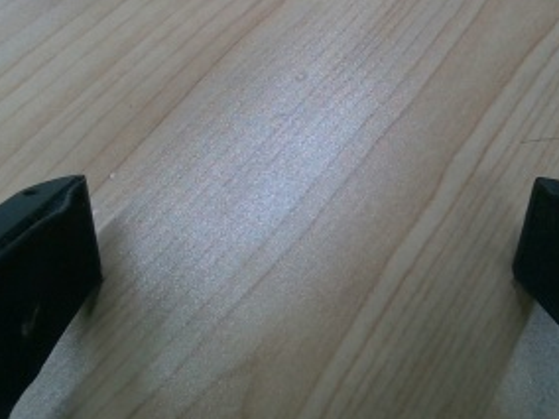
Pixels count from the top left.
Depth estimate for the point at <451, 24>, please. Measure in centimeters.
12.5 centimeters.

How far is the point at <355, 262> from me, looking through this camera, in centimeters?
9.9 centimeters.

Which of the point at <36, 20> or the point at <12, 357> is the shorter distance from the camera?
The point at <12, 357>.

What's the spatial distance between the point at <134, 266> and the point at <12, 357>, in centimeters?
3.6 centimeters.

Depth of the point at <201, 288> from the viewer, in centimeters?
9.6 centimeters.

